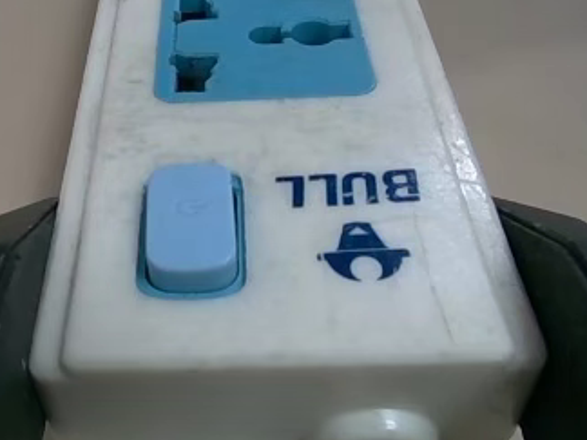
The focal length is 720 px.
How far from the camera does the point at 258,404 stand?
80 millimetres

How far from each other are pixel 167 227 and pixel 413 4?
0.065 metres

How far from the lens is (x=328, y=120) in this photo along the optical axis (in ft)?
0.328

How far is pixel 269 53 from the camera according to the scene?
110 mm

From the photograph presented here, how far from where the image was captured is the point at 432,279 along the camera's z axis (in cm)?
8.3

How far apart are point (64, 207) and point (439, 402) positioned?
5.1 cm

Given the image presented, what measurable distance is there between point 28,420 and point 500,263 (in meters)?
0.056

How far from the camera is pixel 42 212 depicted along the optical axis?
0.090 metres

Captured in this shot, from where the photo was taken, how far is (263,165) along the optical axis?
0.307 feet

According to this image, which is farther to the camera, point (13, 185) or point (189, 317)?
point (13, 185)

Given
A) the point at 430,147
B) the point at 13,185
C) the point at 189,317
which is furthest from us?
the point at 13,185

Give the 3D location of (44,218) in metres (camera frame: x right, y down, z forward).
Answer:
(-0.032, 0.000, 0.089)

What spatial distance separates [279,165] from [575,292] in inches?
1.46

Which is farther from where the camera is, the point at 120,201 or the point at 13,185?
the point at 13,185

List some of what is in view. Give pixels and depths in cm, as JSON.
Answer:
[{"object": "blue switch", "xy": [192, 223], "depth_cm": 8.2}]

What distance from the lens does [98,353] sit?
0.072m

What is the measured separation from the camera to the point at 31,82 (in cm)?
14.8

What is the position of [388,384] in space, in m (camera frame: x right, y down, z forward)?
(0.010, 0.017, 0.079)
